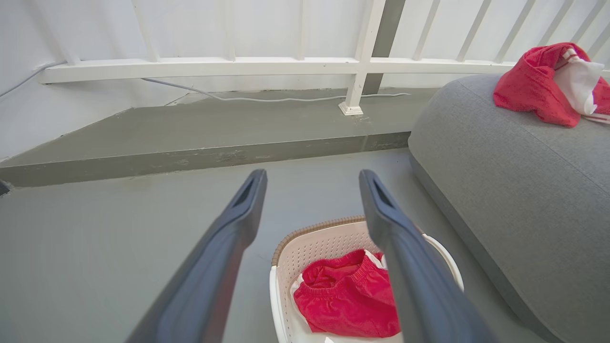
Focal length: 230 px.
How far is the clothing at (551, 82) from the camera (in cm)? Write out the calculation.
Actual size: about 13.0 cm
Edges: (551, 45), (551, 123)
Size in the image = 123 - 45 = 78 px
Distance from the camera = focal length * actual size / size in the image = 230 * 13.0 / 78 = 38.3 cm
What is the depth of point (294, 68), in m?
0.68
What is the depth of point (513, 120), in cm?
41.7
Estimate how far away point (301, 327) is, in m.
0.41
